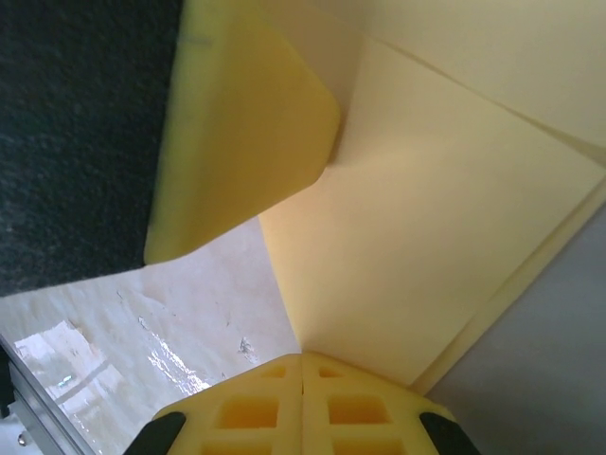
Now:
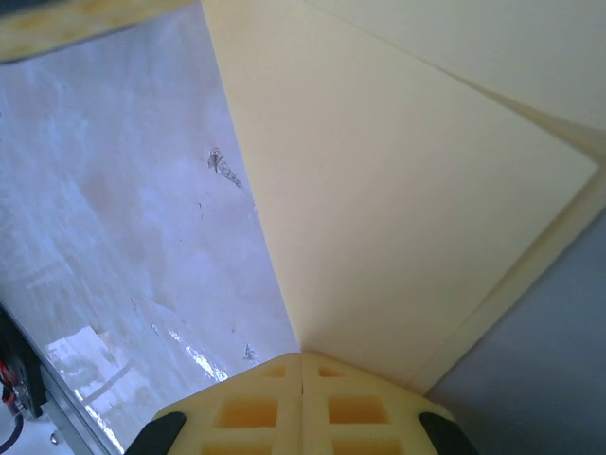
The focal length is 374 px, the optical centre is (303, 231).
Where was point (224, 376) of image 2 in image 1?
[218, 372]
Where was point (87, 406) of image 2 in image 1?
[61, 404]
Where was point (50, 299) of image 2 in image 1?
[25, 292]
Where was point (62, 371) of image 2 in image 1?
[33, 367]
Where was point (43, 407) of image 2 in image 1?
[10, 406]
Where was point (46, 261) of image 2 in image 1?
hidden
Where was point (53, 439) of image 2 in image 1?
[21, 440]
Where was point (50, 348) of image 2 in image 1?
[22, 344]
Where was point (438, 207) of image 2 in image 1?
[448, 200]
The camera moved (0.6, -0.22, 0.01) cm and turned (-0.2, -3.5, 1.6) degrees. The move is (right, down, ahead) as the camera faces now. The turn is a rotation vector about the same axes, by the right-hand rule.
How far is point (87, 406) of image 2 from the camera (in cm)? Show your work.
Same point in image 1: (61, 404)
Lens distortion: small
Without the rotation = (61, 404) rotated by (0.2, 3.5, -1.6) degrees = (97, 402)
Parallax in x = 97 − 87 = 10 px
Pixels from centre = 97 − 303 = -206 px
Depth = (focal length × move right − pixels from centre × move ahead) ÷ parallax = (374 × 0.6 − (-206) × 0.01) ÷ 10 = (224.4 − (-2.06)) ÷ 10 = 226.46 ÷ 10 = 22.6 cm
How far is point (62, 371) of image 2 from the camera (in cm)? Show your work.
Same point in image 1: (33, 367)
Lens distortion: small
Without the rotation = (33, 367) rotated by (0.2, 3.5, -1.6) degrees = (70, 367)
Parallax in x = 70 − 62 = 8 px, too small to triangulate
Estimated depth ≈ 25.3 cm
